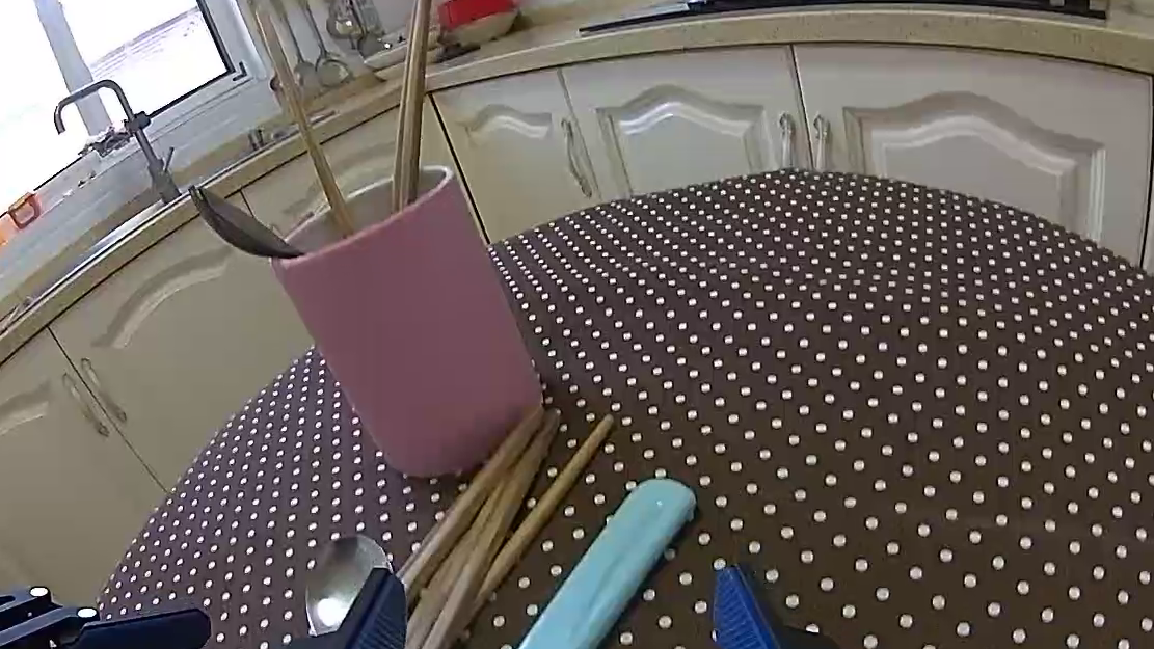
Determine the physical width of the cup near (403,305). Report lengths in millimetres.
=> 76 millimetres.
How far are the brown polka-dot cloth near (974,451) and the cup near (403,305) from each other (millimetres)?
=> 209 millimetres.
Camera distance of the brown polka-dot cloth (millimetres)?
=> 188 millimetres.
